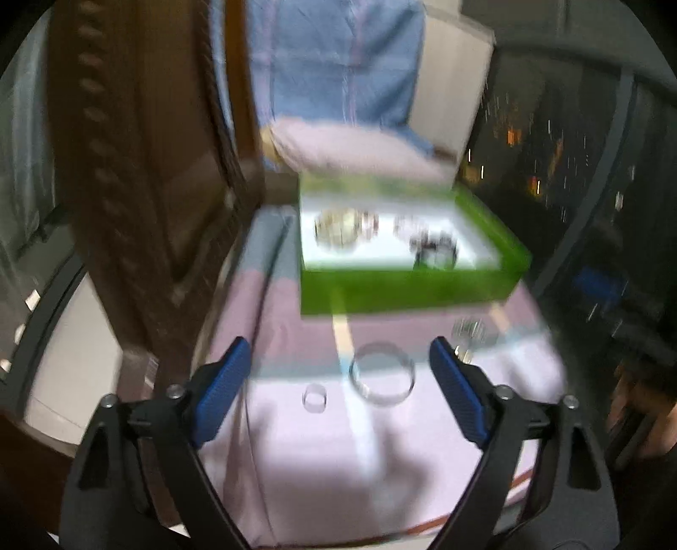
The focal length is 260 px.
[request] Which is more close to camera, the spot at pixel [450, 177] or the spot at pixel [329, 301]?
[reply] the spot at pixel [329, 301]
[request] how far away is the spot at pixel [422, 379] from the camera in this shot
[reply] 22.2cm
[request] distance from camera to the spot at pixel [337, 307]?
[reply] 25.1cm
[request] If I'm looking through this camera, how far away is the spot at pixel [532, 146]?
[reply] 71.5cm
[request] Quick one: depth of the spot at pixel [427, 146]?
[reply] 89.6cm
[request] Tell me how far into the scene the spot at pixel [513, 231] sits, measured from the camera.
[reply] 87.8cm
